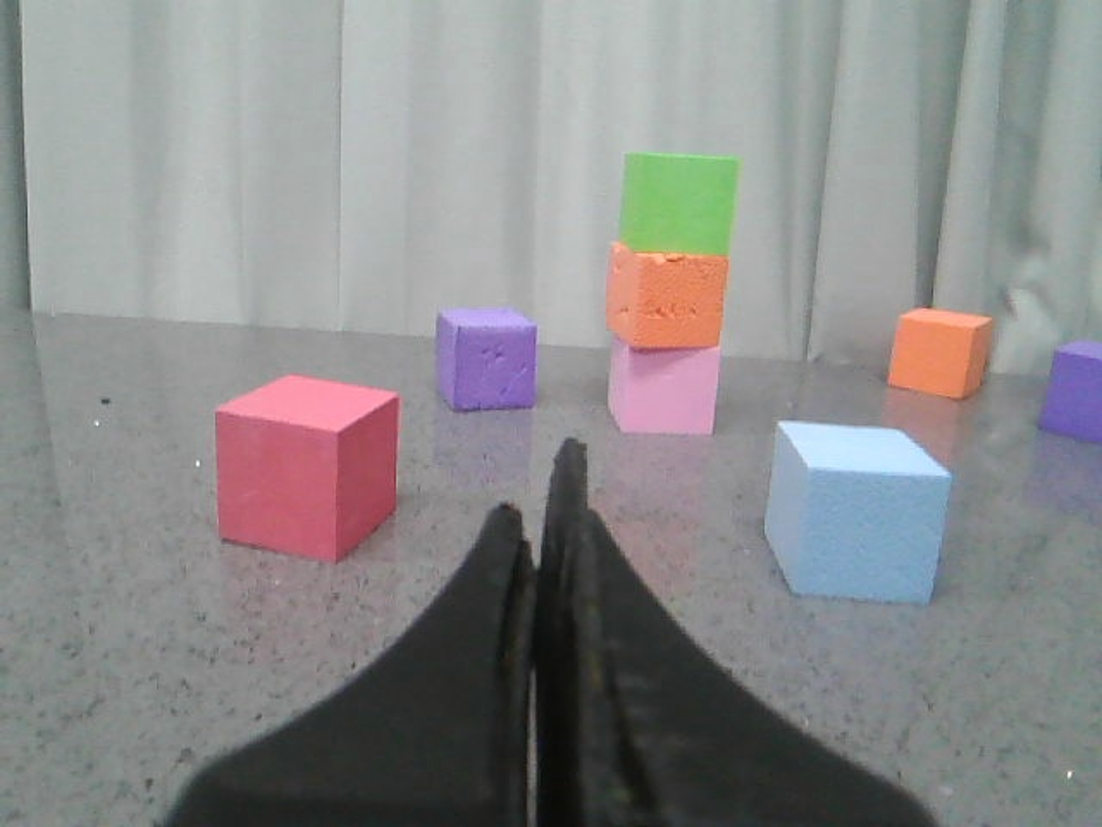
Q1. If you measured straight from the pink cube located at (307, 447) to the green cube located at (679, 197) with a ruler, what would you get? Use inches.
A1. 11 inches

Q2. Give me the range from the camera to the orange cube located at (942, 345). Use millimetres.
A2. 689 millimetres

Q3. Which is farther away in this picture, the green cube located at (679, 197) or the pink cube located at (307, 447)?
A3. the green cube

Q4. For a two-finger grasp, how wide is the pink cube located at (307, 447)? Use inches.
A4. 3 inches

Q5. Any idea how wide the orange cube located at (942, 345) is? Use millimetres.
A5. 75 millimetres

